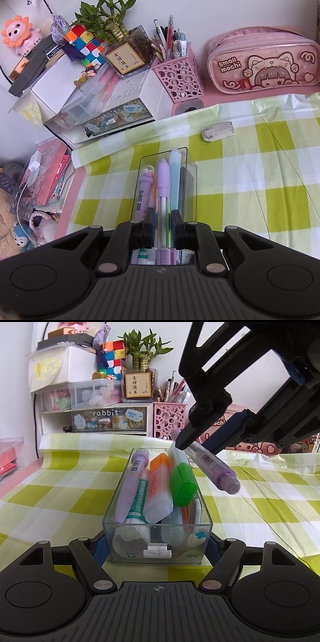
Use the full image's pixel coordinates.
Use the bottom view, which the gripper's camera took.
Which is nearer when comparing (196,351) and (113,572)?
(196,351)

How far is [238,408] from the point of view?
13.84 inches

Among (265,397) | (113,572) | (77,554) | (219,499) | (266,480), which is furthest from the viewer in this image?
(265,397)

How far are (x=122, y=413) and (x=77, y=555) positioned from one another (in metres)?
0.273

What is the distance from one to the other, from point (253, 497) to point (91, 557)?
22.1cm

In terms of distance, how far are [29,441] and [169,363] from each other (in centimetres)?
45.5

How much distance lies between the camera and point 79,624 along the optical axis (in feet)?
0.123

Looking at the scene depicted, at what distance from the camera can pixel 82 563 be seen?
0.228 feet

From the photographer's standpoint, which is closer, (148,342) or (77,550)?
(77,550)

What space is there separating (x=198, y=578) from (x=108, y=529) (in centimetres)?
7.5

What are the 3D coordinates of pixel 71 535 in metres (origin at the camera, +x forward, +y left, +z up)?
(0.155, 0.084, -0.050)

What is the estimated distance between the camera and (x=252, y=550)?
0.085 metres

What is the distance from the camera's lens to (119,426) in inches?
12.21

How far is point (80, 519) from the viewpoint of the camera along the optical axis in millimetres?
177

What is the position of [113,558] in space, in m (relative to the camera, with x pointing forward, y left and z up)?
(0.125, 0.034, -0.056)

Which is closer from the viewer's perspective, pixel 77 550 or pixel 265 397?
pixel 77 550

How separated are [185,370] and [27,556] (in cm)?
12.9

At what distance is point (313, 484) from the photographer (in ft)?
0.889

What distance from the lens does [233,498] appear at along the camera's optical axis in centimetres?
22.5

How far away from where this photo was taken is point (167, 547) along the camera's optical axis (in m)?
0.116

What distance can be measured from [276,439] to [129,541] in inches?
4.98

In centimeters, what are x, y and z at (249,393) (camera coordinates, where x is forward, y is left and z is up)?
(40.0, -23.2, 23.1)

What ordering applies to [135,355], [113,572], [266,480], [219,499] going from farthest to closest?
[135,355]
[266,480]
[219,499]
[113,572]
